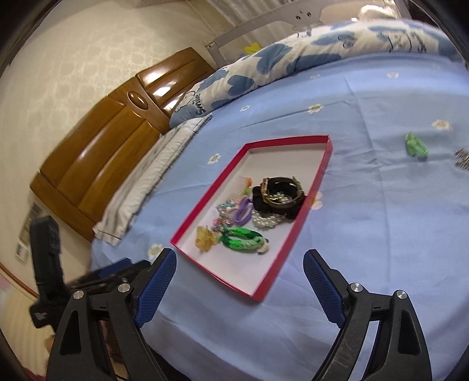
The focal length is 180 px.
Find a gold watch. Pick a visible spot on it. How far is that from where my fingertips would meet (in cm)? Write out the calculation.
Where the fingertips would meet: at (239, 251), depth ≈ 12.9 cm
Gold watch: at (276, 190), depth ≈ 27.2 cm
Forward = object depth - fingertip depth = 27.2 - 12.9 = 14.3 cm
Right of the fingertips ≈ 5.8 cm
Down from the fingertips ≈ -5.3 cm
Straight-line distance = √(forward² + right² + down²) = √(14.3² + 5.8² + (-5.3)²) = 16.3 cm
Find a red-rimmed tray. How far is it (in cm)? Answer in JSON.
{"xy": [295, 231], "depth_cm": 21.2}
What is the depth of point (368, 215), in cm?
18.1
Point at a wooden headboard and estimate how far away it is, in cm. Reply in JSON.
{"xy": [117, 140], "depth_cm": 86.5}
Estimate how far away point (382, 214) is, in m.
0.168
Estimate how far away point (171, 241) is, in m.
0.318
